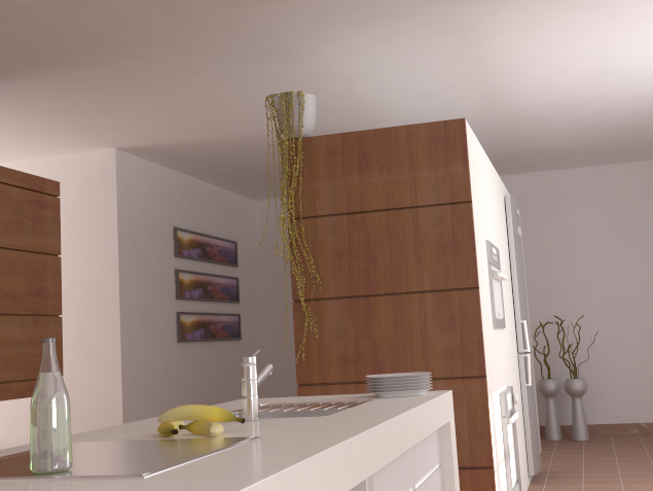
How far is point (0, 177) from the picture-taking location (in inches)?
186

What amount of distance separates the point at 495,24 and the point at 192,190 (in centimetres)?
411

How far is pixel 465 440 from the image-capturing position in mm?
4148

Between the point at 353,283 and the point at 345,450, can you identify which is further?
the point at 353,283

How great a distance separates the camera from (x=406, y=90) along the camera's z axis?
5581 millimetres

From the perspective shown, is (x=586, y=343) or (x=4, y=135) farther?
(x=586, y=343)

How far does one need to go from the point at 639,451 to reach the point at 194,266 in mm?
3935

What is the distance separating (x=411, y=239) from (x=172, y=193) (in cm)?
373

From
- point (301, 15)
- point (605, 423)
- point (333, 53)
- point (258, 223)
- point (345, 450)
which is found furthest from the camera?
point (258, 223)

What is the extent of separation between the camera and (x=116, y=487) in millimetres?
1401

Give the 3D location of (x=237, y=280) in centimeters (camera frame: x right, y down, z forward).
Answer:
(-86, 34, 883)

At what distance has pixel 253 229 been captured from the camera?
30.9ft

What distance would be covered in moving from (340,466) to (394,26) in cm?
302

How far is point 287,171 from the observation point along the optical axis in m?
4.48

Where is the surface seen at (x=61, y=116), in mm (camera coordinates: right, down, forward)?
(-1675, -812, 5728)

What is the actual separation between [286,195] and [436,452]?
5.69 feet

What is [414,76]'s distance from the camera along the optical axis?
17.4ft

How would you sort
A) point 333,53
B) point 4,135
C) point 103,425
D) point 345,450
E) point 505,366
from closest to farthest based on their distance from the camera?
point 345,450
point 333,53
point 505,366
point 4,135
point 103,425

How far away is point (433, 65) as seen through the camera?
5.10 meters

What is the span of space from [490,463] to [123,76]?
2.78 m

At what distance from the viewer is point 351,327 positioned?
4.34 m

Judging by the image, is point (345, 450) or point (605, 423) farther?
point (605, 423)

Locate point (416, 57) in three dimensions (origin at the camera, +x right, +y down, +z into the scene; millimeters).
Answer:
(492, -1025, 4930)
